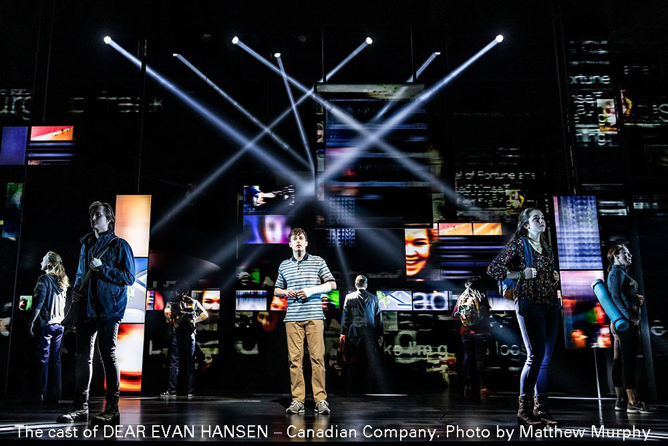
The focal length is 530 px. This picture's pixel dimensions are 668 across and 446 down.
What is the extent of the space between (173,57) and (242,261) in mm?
3175

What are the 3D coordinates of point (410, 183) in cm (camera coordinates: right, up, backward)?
(97, 50, -672)

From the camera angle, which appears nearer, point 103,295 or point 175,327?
point 103,295

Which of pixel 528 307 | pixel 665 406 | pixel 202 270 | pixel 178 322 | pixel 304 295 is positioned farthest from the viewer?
pixel 202 270

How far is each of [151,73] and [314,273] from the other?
16.5ft

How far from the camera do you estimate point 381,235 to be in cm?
789

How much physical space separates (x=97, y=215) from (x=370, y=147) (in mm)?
3798

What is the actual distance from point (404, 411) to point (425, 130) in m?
3.60

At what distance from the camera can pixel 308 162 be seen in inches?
317

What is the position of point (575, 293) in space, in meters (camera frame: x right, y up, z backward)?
(2.88, -0.84, -6.31)

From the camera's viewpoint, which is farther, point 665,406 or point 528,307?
point 665,406

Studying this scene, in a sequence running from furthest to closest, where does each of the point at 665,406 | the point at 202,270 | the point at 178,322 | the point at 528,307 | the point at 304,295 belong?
the point at 202,270
the point at 178,322
the point at 665,406
the point at 304,295
the point at 528,307

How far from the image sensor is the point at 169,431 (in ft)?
11.4

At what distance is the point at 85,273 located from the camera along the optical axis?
3834 mm

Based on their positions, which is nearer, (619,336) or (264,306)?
(619,336)

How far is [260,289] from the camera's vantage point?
7570 millimetres

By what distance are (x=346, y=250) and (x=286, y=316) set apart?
3.44 meters

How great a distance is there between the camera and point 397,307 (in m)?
7.60

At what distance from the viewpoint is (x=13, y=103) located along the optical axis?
666cm

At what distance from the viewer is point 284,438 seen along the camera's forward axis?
3203 millimetres

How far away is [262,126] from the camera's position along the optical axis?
8.07m

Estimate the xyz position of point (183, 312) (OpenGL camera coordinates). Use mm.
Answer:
(-1857, -1104, -6523)

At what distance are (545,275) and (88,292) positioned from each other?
3.20 m
